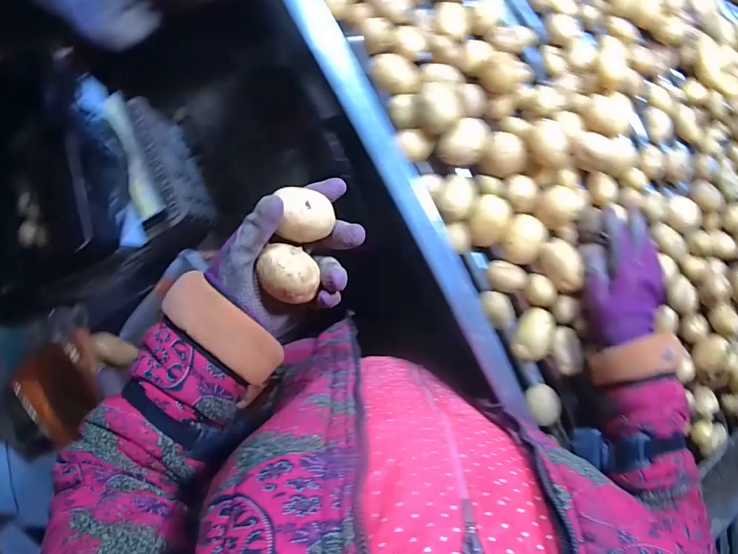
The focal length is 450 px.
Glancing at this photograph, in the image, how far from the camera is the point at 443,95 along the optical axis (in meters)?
0.419

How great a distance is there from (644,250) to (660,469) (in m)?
0.230

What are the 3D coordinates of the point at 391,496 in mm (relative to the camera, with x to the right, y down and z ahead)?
(12, 124, 234)

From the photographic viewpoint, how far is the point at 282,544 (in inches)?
7.25

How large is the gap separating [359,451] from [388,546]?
0.238 feet

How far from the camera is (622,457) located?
14.57 inches

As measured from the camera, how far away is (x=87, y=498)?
240 millimetres

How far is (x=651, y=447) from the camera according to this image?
1.161 feet

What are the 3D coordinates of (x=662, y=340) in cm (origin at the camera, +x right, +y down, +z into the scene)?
(27.4, 6.5, 35.9)

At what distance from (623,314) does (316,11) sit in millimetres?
445

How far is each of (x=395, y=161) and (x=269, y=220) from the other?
0.510ft

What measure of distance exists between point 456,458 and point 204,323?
0.206 m

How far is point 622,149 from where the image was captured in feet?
1.455

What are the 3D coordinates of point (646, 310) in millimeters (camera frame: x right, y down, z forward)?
(286, 40, 406)

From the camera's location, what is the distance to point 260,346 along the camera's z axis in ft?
1.164

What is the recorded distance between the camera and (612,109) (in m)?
0.448

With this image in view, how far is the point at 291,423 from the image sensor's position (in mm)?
295
